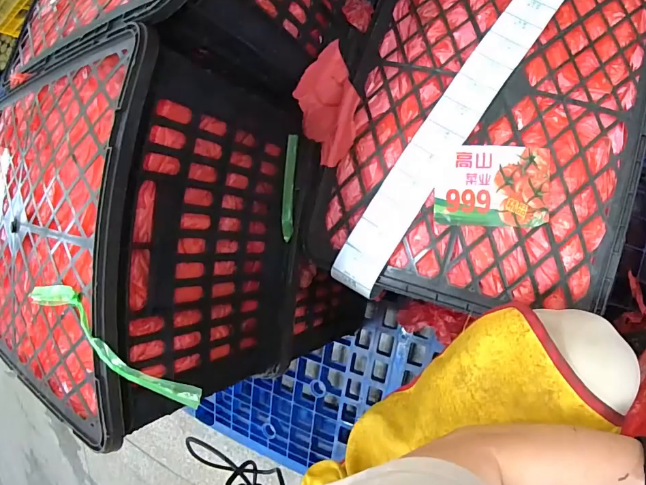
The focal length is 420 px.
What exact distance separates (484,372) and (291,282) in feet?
0.869

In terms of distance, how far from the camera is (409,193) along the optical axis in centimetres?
43.6

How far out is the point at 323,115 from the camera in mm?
478

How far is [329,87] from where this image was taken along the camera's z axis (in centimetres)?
47.6

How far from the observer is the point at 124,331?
1.000 ft

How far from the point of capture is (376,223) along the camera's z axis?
448 millimetres

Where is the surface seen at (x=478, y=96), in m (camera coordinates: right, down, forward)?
(0.156, -0.162, 0.411)

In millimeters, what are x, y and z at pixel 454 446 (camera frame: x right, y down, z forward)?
(80, 135, 243)

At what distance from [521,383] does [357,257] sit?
0.232m

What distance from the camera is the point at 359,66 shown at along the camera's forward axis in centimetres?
46.9

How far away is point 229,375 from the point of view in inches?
17.58

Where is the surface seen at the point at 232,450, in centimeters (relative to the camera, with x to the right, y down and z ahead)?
(-30.0, 56.9, 108.9)

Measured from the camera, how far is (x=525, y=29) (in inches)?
15.29

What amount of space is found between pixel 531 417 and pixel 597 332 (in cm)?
8.4

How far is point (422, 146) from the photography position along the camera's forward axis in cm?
43.4

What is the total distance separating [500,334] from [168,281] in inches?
11.14
